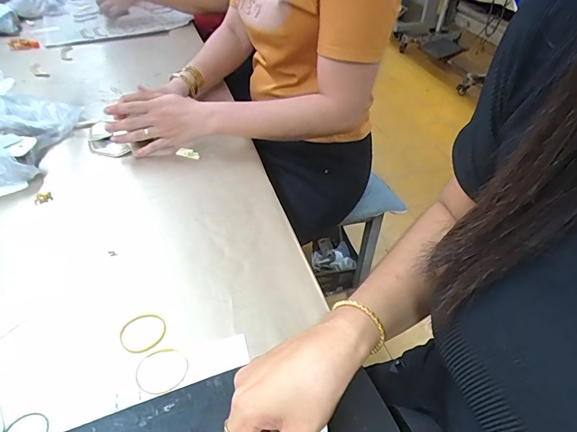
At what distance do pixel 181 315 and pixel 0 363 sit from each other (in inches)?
6.71

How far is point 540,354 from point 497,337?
21 mm

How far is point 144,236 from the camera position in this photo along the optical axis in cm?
51.2

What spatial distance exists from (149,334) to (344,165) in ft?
1.64

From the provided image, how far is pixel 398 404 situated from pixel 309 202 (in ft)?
1.49

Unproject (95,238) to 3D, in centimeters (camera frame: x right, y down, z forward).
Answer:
(-24.4, 2.8, 50.6)

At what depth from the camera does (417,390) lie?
38.9cm

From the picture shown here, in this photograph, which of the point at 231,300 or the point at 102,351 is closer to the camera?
the point at 102,351

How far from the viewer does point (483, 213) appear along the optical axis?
0.718 ft

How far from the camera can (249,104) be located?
617 millimetres

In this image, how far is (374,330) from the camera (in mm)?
293

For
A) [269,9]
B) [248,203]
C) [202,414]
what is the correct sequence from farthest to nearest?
[269,9]
[248,203]
[202,414]

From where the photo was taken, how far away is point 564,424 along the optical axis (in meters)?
0.18

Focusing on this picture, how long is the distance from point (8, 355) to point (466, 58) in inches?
109.60

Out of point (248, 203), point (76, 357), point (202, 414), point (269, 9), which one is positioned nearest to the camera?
point (202, 414)

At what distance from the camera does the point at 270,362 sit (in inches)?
11.55

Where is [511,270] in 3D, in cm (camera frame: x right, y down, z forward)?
(11.5, 2.8, 20.8)

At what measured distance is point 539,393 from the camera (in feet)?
0.64

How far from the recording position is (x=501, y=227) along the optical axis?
0.21 metres

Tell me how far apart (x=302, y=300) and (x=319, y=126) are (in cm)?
30.8

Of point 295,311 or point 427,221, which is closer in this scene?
point 427,221

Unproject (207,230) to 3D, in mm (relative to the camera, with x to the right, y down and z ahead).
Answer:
(-106, 19, 521)
